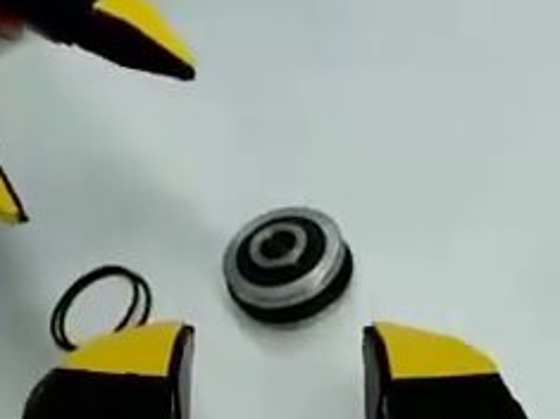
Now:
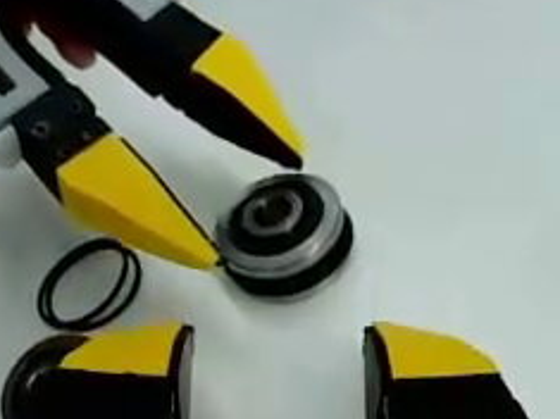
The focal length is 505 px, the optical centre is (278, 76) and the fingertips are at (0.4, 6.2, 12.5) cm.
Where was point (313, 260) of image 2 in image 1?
[316, 290]
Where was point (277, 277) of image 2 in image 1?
[282, 306]
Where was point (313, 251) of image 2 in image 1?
[316, 282]
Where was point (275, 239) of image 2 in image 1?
[280, 270]
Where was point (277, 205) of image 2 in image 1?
[282, 239]
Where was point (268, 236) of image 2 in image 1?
[273, 268]
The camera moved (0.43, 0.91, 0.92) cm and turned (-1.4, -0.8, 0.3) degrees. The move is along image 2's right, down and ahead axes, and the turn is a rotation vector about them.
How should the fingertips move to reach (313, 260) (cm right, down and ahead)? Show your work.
Match in image 1: (316, 290)
Lens distortion: too large to triangulate
Estimated depth ≈ 14.1 cm
Right of the camera ≈ 1.0 cm
Down from the camera ≈ 5.4 cm
Offset = (right, down, depth) - fingertips = (1.0, 5.4, 14.1) - (0.4, 6.2, 12.5) = (0.6, -0.8, 1.6) cm
Would closing now pinch that exact spot? no
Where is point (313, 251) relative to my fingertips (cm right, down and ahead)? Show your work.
Match in image 1: (316, 282)
Lens distortion: too large to triangulate
Estimated depth ≈ 14.1 cm
Right of the camera ≈ 1.0 cm
Down from the camera ≈ 5.1 cm
Offset = (right, down, depth) - fingertips = (1.0, 5.1, 14.1) - (0.4, 6.2, 12.5) = (0.6, -1.1, 1.6) cm
Would closing now pinch that exact spot? no
